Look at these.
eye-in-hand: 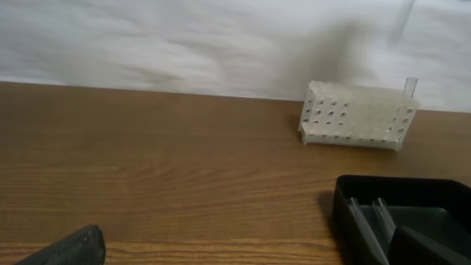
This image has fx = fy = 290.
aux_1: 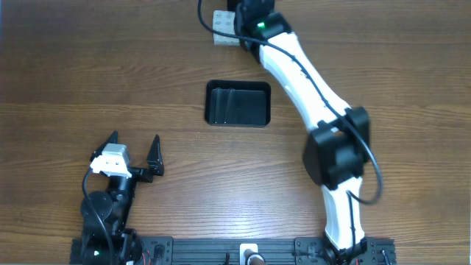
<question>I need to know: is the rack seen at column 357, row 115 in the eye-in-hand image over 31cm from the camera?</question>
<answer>Yes.</answer>
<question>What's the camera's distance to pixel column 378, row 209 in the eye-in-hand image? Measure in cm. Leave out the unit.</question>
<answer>35.8</answer>
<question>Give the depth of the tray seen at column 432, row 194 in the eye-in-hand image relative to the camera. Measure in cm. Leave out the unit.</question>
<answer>36.9</answer>
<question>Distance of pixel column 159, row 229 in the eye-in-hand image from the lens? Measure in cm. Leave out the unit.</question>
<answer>31.3</answer>
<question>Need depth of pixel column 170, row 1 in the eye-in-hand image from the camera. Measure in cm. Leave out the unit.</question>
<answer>53.8</answer>
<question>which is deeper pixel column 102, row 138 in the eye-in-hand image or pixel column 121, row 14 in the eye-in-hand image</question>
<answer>pixel column 121, row 14 in the eye-in-hand image</answer>
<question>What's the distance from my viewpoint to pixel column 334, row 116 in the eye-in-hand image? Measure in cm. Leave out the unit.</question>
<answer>47.6</answer>
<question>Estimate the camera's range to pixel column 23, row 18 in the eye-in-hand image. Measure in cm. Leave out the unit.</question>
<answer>53.9</answer>
